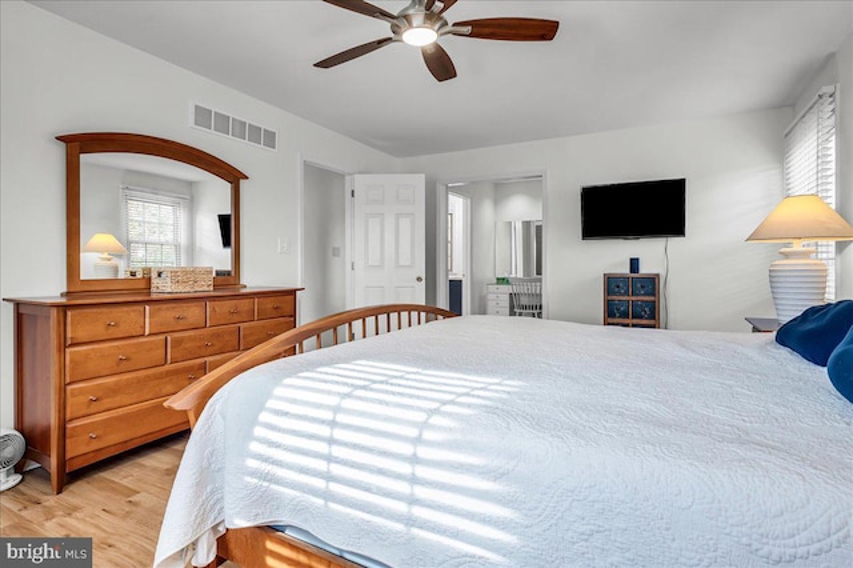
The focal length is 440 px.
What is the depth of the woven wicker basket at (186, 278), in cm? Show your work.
Edge pixels: (150, 280), (214, 278)
True span ≈ 40.3 cm
Apparent span = √((214 − 150)² + (280 − 278)²) = 64 px
Depth = focal length × true span / apparent span = 440 × 40.3 / 64 = 277.1 cm
